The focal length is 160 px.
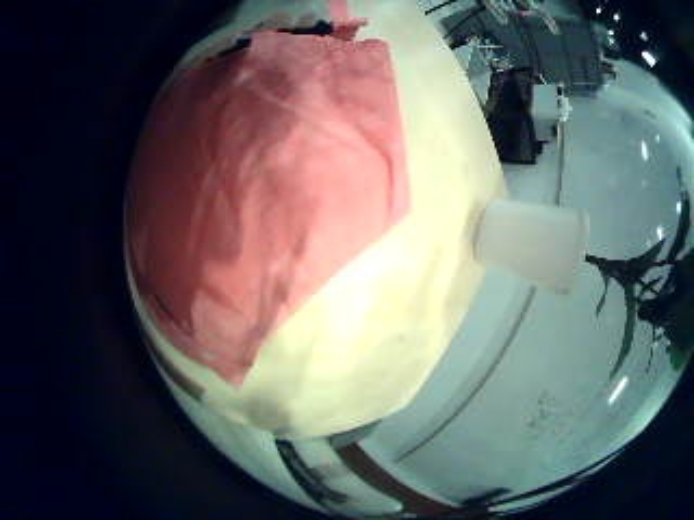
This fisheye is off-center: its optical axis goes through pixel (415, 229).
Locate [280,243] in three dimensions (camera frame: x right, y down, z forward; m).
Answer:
(-0.078, 0.008, 0.076)

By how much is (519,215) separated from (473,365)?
0.860 m

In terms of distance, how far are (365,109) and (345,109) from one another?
1.1 cm

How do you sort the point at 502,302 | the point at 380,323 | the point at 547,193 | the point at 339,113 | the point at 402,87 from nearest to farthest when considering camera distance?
the point at 339,113, the point at 402,87, the point at 380,323, the point at 502,302, the point at 547,193

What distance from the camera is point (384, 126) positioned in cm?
8.9

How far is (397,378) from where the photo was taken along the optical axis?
0.881ft

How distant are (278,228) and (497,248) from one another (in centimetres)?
32.6

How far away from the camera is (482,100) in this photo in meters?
0.850

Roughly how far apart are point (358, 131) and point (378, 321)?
0.209 meters

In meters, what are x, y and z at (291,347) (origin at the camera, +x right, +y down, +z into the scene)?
(-0.126, 0.120, 0.113)

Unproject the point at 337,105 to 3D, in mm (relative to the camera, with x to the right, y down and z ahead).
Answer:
(-45, -71, 72)

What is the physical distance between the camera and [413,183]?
0.179m

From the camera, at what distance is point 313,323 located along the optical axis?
128mm

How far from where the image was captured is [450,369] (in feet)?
2.390

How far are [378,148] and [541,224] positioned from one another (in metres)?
0.294

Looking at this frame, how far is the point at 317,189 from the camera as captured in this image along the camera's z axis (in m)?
0.082

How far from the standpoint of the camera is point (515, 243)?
27.2 centimetres

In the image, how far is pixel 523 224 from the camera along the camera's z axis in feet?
0.877

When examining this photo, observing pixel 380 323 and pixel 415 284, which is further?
pixel 415 284

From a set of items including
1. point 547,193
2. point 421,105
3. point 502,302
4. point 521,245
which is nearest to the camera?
point 421,105

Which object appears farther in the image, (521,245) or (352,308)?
(521,245)

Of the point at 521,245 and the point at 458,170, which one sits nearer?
the point at 458,170
